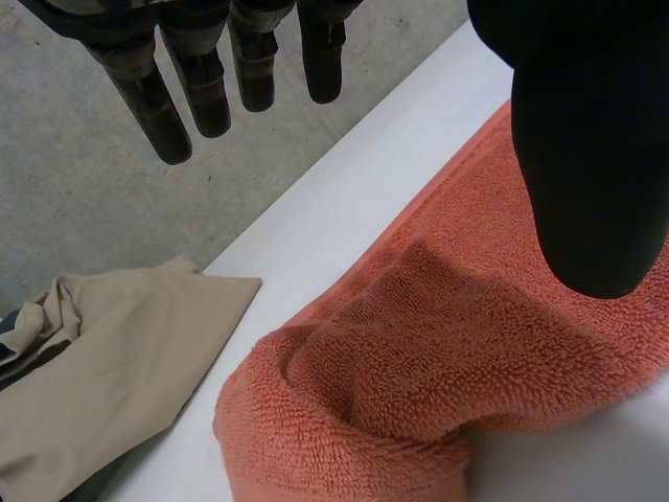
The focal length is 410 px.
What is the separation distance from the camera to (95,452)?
286 mm

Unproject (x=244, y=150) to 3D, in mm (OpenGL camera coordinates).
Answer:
(-148, 169, -663)

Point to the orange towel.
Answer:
(439, 357)

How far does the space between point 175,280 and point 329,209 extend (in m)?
0.18

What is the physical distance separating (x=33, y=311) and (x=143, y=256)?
0.803ft

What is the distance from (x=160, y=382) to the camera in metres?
0.33

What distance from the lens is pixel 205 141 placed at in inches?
25.16

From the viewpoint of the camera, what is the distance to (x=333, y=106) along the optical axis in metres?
0.69

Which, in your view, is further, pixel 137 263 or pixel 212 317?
pixel 137 263

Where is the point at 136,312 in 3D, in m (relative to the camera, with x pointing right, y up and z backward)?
(-0.182, -0.053, -0.374)

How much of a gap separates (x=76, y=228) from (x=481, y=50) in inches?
24.50

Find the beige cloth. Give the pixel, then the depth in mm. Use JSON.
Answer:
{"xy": [95, 388], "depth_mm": 308}

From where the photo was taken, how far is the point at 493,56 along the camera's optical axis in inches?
18.52

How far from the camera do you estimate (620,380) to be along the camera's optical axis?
0.13 meters

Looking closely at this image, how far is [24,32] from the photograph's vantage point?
53.4cm

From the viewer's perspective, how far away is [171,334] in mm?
375

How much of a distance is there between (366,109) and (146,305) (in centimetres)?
50.2

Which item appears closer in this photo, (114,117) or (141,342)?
(141,342)

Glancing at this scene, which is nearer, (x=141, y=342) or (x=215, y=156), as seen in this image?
(x=141, y=342)
